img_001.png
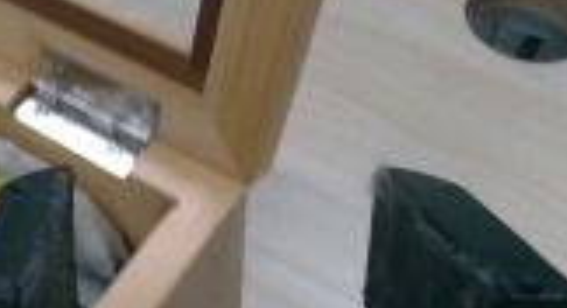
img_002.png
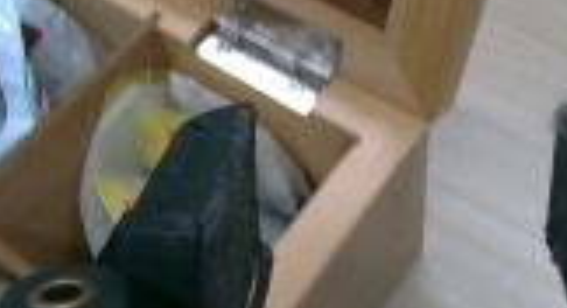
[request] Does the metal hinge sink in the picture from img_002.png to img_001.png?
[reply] yes
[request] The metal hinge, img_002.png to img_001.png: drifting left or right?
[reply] left
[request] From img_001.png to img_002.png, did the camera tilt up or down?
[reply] down
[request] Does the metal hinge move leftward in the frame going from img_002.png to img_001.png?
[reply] yes
